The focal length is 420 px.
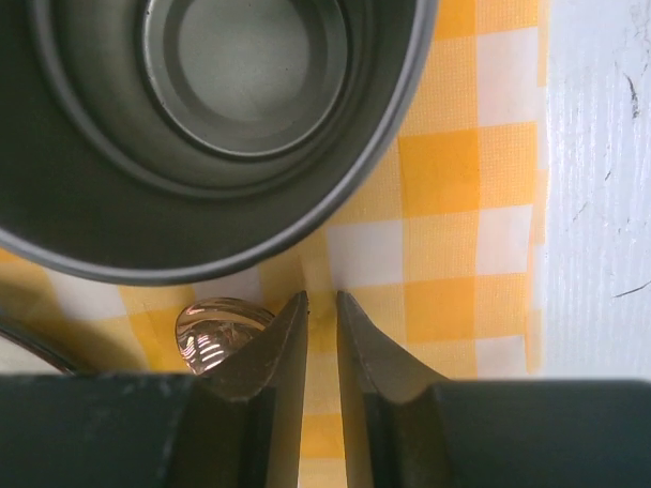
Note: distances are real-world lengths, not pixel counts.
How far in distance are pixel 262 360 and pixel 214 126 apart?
0.259 ft

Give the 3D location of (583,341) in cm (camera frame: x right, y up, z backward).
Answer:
(9.8, -3.7, -15.8)

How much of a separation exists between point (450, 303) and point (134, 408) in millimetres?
134

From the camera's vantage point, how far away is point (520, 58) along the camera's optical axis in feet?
0.410

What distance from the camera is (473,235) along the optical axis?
14.2cm

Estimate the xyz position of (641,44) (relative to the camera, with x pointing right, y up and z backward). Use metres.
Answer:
(0.095, 0.060, -0.126)

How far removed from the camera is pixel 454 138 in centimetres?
13.2

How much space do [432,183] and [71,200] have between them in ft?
0.335

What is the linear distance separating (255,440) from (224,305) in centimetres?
9.7

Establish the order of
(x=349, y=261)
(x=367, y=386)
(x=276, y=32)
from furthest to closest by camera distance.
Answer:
(x=349, y=261)
(x=276, y=32)
(x=367, y=386)

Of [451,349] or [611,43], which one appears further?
[451,349]

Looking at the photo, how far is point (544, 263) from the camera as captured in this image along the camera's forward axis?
0.480 ft

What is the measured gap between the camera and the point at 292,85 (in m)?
0.128

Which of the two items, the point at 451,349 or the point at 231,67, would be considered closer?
the point at 231,67

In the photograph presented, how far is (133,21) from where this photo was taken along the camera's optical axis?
0.120 metres

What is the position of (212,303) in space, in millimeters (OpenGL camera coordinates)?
(-40, -21, -147)

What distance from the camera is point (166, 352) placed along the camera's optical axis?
0.516 ft

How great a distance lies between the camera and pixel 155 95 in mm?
127

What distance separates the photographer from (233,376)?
0.075 meters

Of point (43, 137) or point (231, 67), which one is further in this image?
point (231, 67)

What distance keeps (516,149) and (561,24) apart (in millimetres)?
37

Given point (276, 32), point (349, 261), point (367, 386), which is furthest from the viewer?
point (349, 261)
